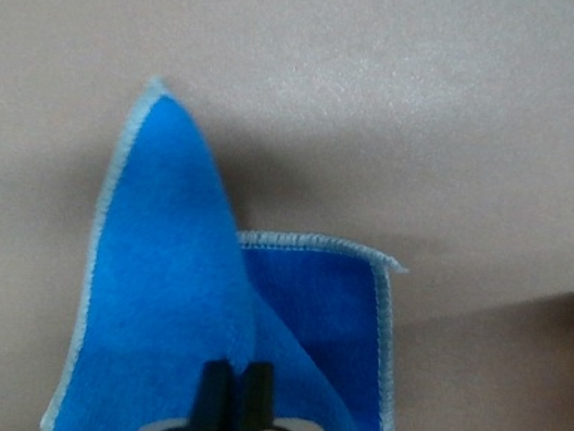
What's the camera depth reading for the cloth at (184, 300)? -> Roughly 18.3 cm.
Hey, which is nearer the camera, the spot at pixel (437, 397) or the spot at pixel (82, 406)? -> That would be the spot at pixel (82, 406).
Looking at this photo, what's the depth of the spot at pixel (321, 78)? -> 20.9 cm or so.
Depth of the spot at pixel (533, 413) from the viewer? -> Looks like 22.5 cm.
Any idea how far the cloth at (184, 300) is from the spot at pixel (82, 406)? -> Straight line: 4.9 cm.
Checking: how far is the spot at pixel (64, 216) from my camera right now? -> It's about 22.0 cm away.
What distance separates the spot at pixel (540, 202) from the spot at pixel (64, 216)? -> They're about 17.8 cm apart.
